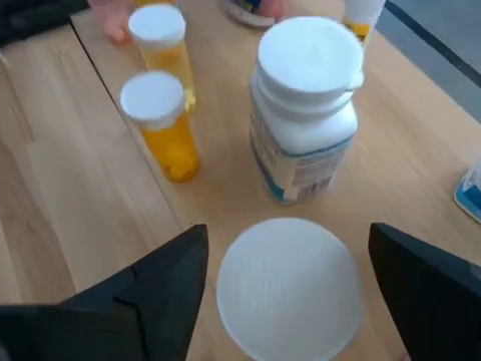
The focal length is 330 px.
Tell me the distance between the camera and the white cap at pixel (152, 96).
around 5.0 inches
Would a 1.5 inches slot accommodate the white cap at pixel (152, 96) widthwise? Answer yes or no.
yes
